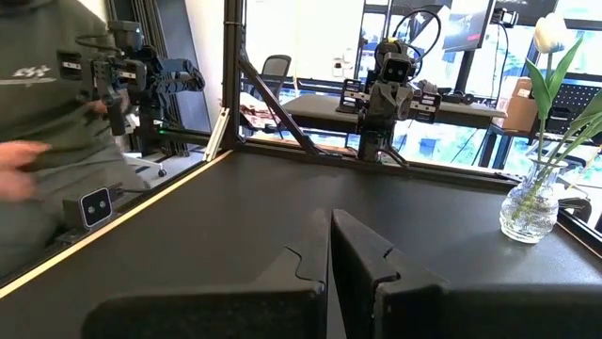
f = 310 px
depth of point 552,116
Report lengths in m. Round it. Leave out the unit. 1.9
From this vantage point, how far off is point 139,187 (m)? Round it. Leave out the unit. 0.5
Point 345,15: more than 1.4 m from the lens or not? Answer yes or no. Yes.
